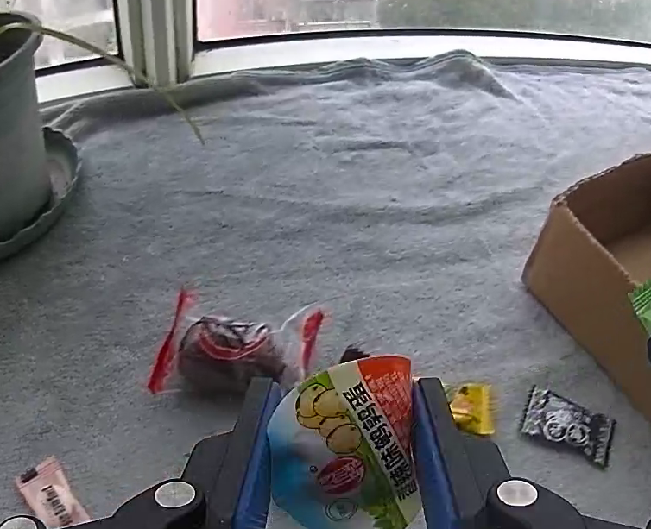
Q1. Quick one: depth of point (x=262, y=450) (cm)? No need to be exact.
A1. The scene depth at point (x=262, y=450) is 9 cm.

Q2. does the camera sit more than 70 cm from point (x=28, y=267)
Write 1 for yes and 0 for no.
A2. 0

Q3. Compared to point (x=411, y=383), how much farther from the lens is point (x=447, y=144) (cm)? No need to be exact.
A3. Along the viewing axis, point (x=447, y=144) lies beyond point (x=411, y=383) by 29 cm.

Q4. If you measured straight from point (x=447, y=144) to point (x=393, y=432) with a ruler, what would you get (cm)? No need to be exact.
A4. The segment joining point (x=447, y=144) and point (x=393, y=432) has a length of 34 cm.

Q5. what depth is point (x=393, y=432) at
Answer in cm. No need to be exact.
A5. Seen from the camera, point (x=393, y=432) lies at a depth of 11 cm.

